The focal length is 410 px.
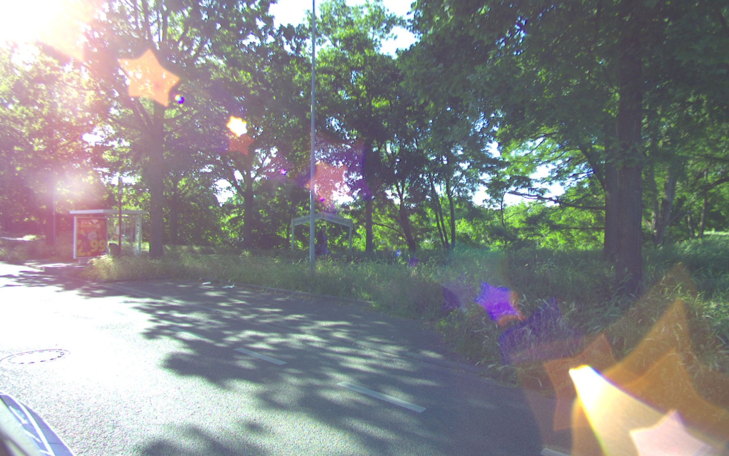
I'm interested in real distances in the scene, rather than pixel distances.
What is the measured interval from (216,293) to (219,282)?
1650 mm

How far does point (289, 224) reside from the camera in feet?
98.9

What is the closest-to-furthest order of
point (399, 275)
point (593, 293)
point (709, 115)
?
point (593, 293)
point (709, 115)
point (399, 275)

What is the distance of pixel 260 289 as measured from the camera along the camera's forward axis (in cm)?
1049

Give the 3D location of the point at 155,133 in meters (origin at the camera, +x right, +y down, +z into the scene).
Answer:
(-7.50, -3.29, 14.54)

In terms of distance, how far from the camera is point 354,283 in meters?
9.05

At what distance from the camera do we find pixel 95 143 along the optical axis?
24394mm

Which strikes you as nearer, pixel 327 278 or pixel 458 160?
pixel 327 278

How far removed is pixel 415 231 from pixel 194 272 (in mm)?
16807

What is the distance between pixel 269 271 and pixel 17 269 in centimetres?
1365

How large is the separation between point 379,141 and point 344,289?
10.5 m

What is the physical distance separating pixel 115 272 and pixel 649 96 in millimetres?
13916

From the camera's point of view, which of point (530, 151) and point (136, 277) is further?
point (530, 151)

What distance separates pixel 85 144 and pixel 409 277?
78.8 ft

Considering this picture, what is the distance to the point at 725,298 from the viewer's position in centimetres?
553

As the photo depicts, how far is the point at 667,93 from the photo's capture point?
4673mm

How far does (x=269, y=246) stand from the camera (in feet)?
88.1

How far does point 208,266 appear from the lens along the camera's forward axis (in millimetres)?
13222

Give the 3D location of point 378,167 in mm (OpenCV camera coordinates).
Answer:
(522, -2149, 15007)

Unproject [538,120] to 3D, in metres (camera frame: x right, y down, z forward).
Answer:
(3.42, -2.05, 8.07)

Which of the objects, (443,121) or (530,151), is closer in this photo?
(443,121)

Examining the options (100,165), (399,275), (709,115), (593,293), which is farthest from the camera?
(100,165)

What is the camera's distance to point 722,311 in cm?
494
